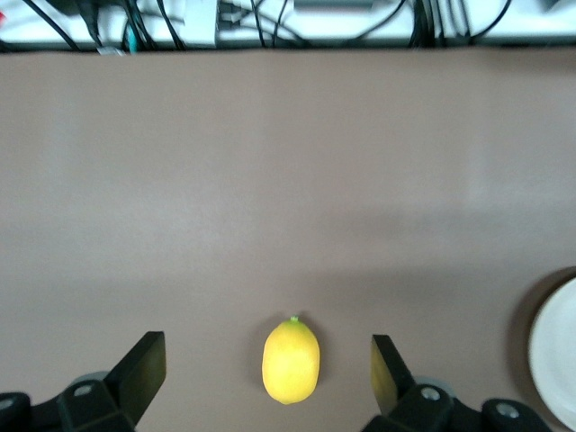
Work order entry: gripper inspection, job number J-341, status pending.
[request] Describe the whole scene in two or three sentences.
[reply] A yellow lemon with a greenish tip rests on a plain beige surface, between two dark gripper fingers at the bottom of the view. Part of a round white object shows at the right edge. Black cables run across a bright area along the top.
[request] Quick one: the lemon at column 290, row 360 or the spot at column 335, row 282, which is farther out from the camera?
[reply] spot at column 335, row 282
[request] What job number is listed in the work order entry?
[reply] J-341
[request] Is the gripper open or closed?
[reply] It is open.
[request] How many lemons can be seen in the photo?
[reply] There is one lemon.
